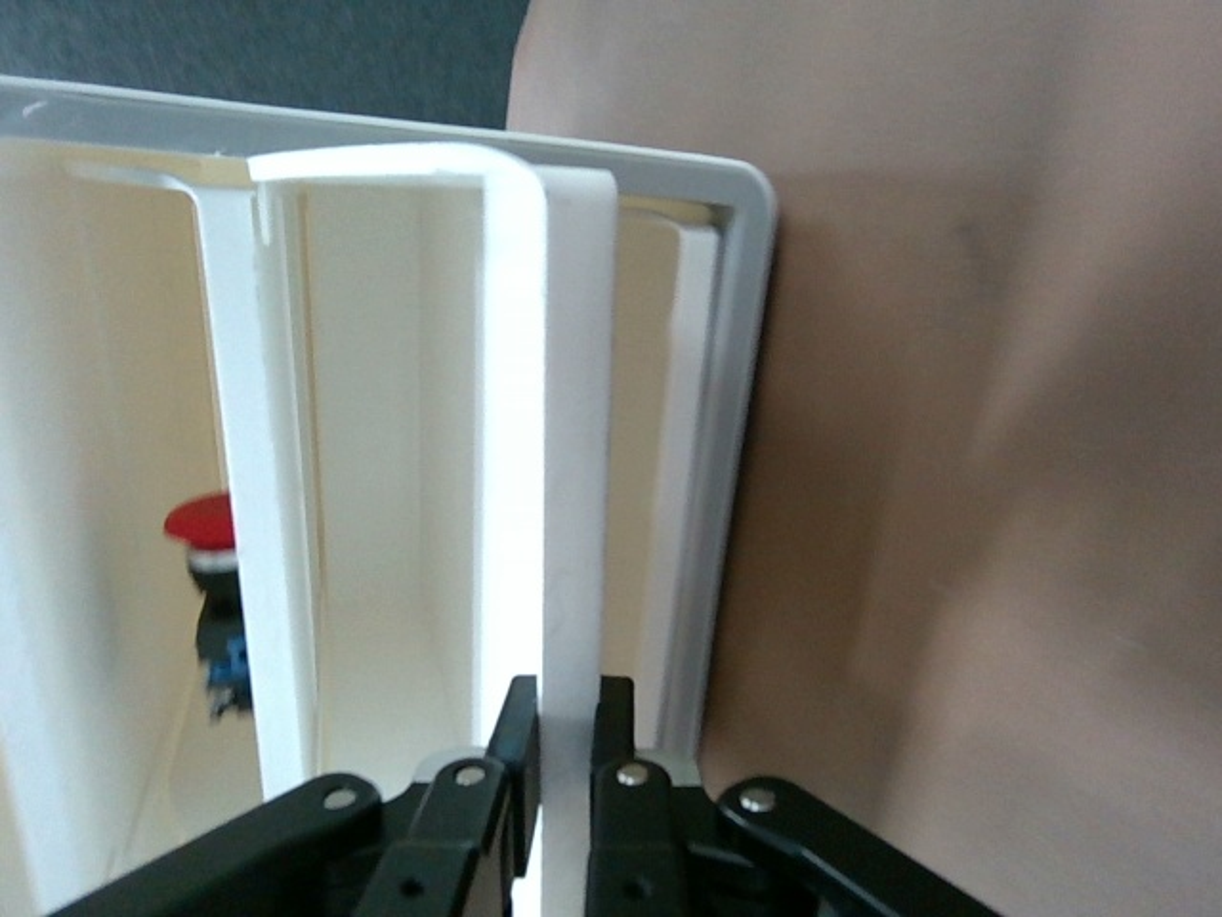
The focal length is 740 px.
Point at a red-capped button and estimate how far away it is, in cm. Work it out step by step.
Location: (201, 520)
Endpoints: (199, 497), (199, 549)
Size in pixels = 549 - 497 = 52 px
Real size: about 1.8 cm
Depth = focal length * real size / size in pixels = 740 * 1.8 / 52 = 25.6 cm
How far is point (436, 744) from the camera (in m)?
0.370
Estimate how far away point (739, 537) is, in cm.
26.5
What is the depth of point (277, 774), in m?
0.234
